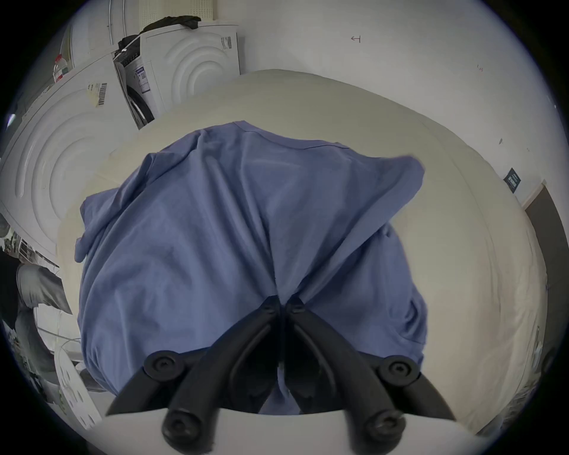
the spot at pixel column 398, row 340 depth (from camera)	4.2 in
depth at the spot at pixel column 247, row 321	3.0 in
deeper object, the spot at pixel column 248, row 172 vs the spot at pixel column 377, row 139	the spot at pixel column 377, row 139
the spot at pixel column 184, row 160 camera depth	8.3 in
the spot at pixel column 361, row 170 z-depth	7.4 in
camera-to-spot at pixel column 256, row 111 distance	14.0 in
the spot at pixel column 377, row 139 → the spot at pixel column 398, row 340 length	13.7 in
the spot at pixel column 361, row 170 ↔ the spot at pixel column 184, row 160 distance	9.8 in
